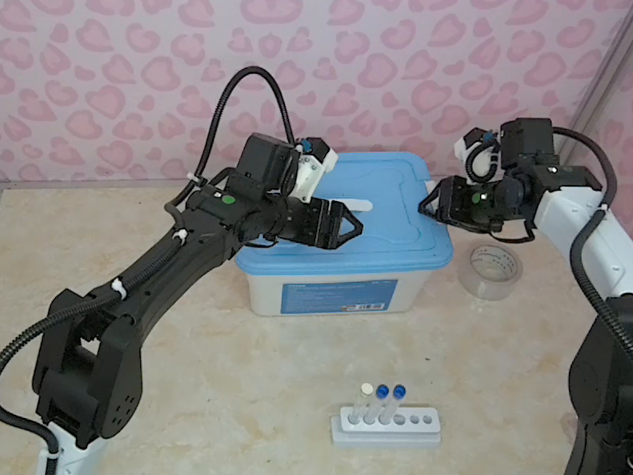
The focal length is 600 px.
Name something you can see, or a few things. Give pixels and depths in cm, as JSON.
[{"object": "cork stoppered test tube", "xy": [366, 389], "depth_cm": 76.9}, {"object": "blue plastic bin lid", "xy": [385, 191], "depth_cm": 96.6}, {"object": "white plastic storage bin", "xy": [271, 294], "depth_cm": 96.9}, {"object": "white test tube rack", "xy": [410, 426], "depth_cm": 85.8}, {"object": "clear tape roll", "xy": [490, 272], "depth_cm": 108.1}]
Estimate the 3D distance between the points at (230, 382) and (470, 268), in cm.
46.4
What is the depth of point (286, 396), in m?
0.94
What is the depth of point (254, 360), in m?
0.98
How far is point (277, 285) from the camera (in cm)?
94.4
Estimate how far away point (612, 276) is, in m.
0.56
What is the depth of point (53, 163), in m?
1.23
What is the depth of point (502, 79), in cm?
108.8
